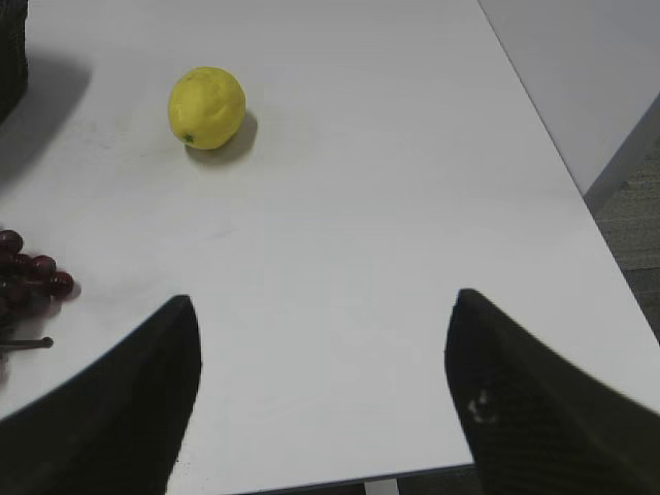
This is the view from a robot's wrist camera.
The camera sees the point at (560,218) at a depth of 41.3 centimetres.
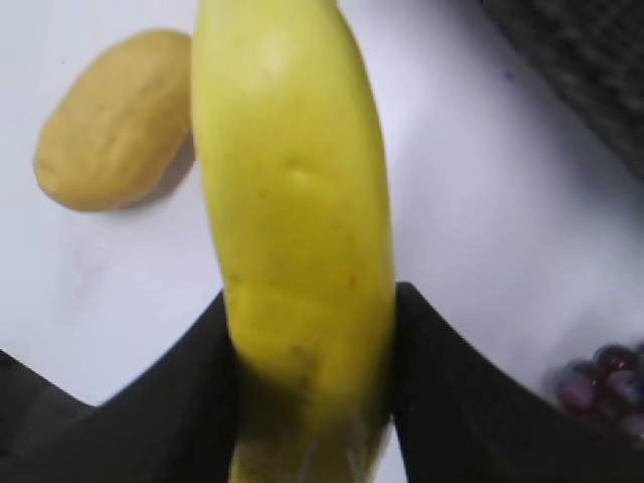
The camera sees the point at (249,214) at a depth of 7.7 centimetres.
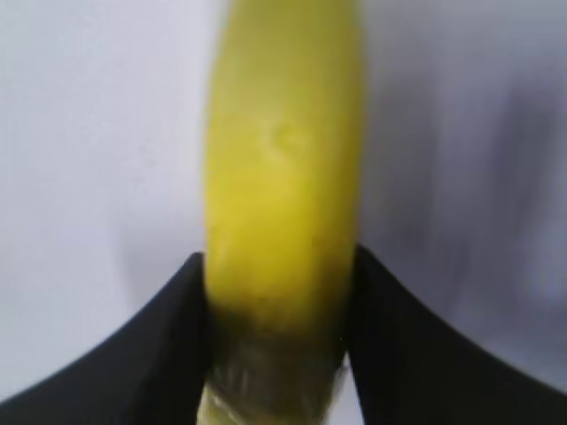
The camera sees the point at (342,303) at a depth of 10.0 centimetres.
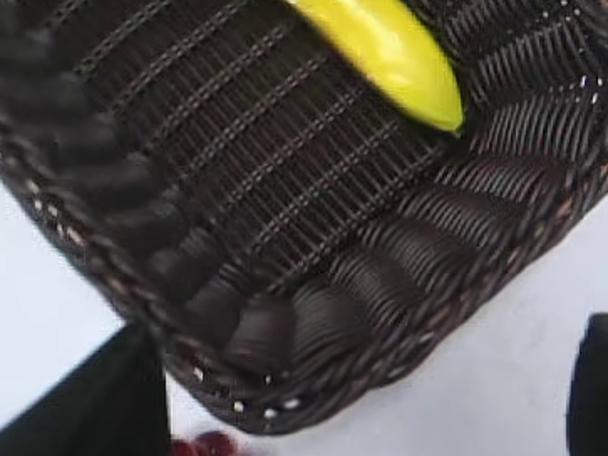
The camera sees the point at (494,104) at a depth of 31.6 centimetres.
